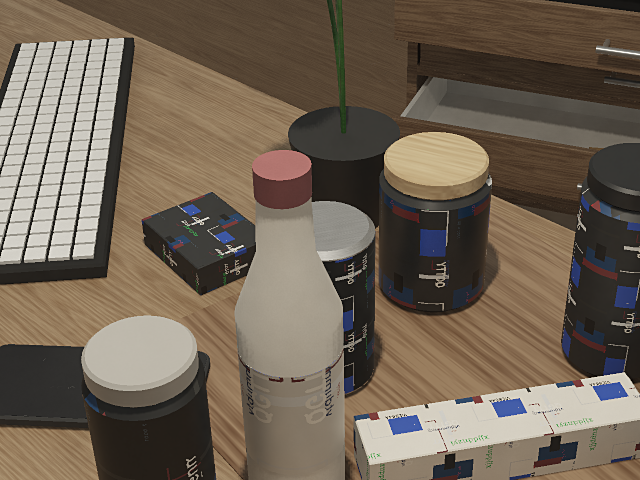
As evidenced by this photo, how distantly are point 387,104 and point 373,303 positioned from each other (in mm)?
1784

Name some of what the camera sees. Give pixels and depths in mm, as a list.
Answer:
- box [202,242]: 863 mm
- jar [434,221]: 772 mm

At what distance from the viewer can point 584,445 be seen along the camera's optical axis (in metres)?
0.680

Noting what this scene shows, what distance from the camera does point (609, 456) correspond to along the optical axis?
0.691 m

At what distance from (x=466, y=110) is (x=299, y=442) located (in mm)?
1385

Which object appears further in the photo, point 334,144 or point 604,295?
point 334,144

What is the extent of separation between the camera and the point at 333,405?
62.4 centimetres

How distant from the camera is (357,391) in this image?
0.755 m

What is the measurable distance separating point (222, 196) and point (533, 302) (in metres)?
0.295

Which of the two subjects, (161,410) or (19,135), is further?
(19,135)

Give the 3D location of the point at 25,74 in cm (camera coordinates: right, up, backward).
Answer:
(-30.5, 17.1, -114.0)

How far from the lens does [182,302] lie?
84.4 cm

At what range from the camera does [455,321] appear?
0.816 m

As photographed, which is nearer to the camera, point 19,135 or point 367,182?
point 367,182

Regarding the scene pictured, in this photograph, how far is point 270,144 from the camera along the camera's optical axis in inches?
41.04

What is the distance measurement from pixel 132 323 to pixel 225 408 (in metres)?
0.170

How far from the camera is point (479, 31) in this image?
1613 mm

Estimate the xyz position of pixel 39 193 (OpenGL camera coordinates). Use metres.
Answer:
(-0.241, 0.040, -0.947)
